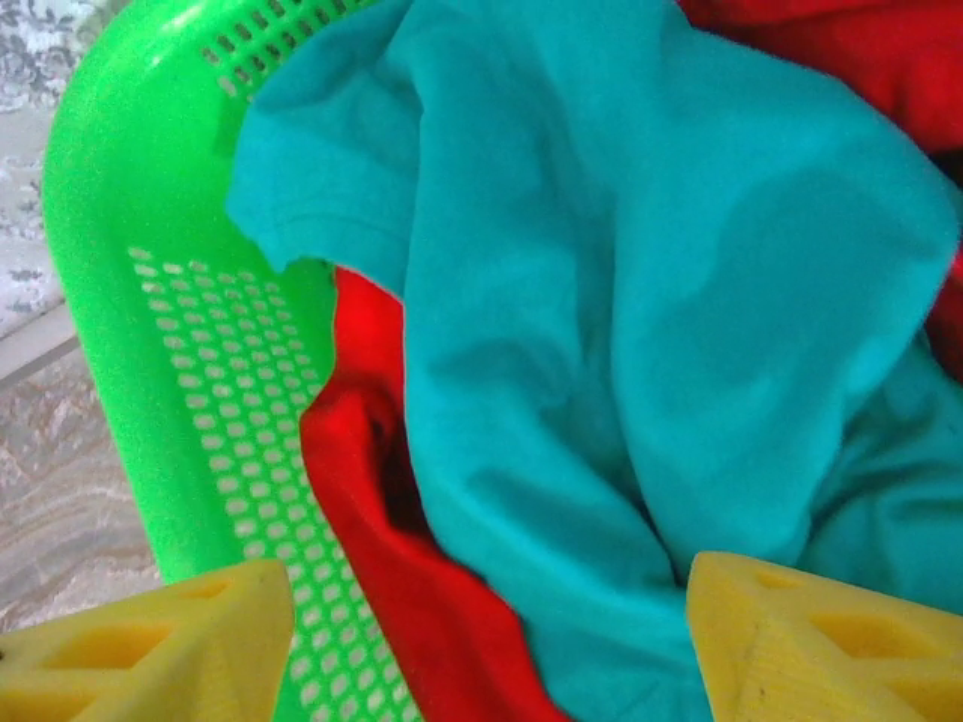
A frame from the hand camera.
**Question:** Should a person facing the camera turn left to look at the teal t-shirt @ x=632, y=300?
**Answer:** Yes.

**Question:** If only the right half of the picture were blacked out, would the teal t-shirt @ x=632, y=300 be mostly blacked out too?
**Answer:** Yes.

